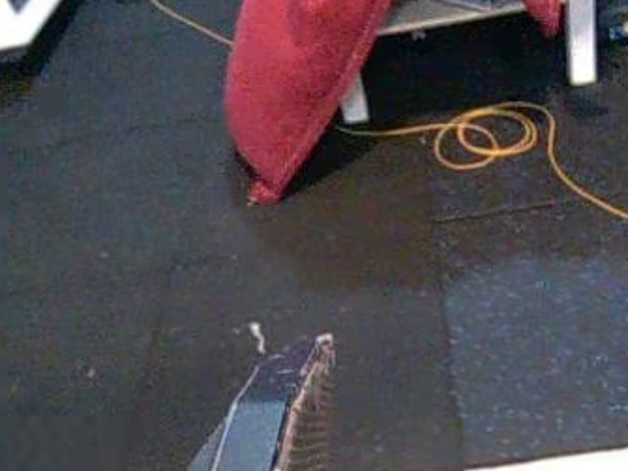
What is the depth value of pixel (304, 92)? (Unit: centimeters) roughly 117.2 centimeters
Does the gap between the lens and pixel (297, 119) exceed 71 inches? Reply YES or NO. NO
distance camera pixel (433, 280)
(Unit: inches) roughly 42.4 inches
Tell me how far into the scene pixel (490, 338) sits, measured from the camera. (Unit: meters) roughly 0.972 meters
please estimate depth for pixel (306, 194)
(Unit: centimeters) roughly 129.6 centimeters
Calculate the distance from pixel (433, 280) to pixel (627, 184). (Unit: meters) roughly 0.337 meters
